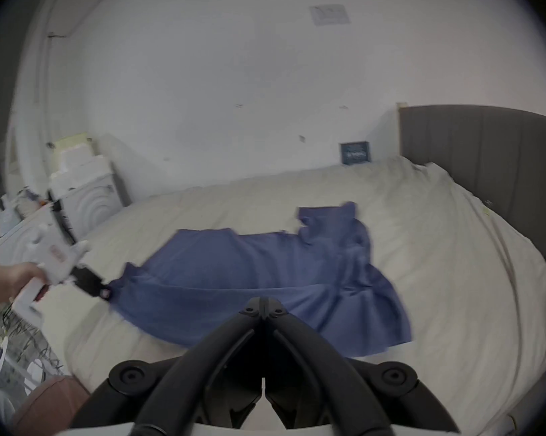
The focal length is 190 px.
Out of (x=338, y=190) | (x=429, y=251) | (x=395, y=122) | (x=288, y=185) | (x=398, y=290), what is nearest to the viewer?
(x=398, y=290)

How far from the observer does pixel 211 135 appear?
1113 mm

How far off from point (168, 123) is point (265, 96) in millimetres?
713

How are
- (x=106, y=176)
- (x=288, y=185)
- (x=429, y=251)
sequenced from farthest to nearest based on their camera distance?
(x=106, y=176), (x=288, y=185), (x=429, y=251)

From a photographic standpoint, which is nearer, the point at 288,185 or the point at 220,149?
the point at 288,185

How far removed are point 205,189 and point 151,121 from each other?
2.416 feet

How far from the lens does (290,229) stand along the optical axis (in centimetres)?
48.3

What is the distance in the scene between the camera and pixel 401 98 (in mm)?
821

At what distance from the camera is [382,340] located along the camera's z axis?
0.182 meters

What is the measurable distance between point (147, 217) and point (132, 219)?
13.1cm

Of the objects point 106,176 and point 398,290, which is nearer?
point 398,290

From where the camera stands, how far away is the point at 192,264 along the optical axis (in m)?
0.426

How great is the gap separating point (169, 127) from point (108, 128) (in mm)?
787

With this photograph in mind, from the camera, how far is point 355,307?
0.784 ft

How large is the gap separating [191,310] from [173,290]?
76 millimetres

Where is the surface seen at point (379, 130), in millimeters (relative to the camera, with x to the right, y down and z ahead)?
(641, -519, 946)

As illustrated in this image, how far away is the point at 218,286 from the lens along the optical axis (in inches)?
13.92

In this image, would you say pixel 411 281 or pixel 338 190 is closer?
pixel 411 281

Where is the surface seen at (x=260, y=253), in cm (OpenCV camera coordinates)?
(-2.9, 8.0, 41.9)

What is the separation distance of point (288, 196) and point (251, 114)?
2.172 ft

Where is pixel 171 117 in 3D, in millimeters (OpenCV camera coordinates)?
(-708, -703, 1083)

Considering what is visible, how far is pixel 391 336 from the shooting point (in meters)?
0.184

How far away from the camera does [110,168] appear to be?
1.235 meters
